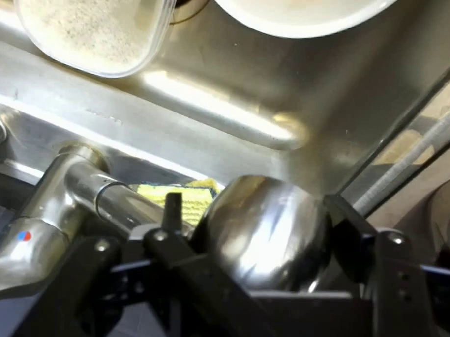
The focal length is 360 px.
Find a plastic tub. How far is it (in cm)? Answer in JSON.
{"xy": [100, 35], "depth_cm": 36.3}
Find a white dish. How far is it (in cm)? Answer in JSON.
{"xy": [289, 18], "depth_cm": 34.3}
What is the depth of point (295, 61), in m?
0.397
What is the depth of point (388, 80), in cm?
31.9
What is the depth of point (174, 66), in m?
0.414
